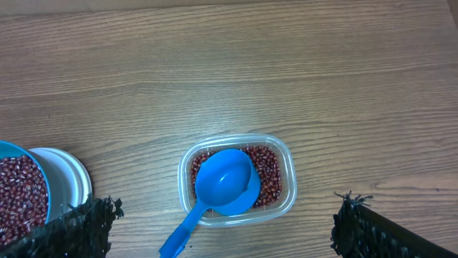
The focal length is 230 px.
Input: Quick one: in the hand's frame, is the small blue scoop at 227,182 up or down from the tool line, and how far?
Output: 104 mm down
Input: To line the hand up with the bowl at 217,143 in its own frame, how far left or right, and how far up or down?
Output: 15 mm left, then 84 mm down
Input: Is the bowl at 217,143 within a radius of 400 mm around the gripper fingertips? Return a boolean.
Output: true
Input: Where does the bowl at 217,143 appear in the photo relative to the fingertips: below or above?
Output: above
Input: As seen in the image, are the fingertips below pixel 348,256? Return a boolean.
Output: false
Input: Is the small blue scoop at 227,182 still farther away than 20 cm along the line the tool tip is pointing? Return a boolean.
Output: false
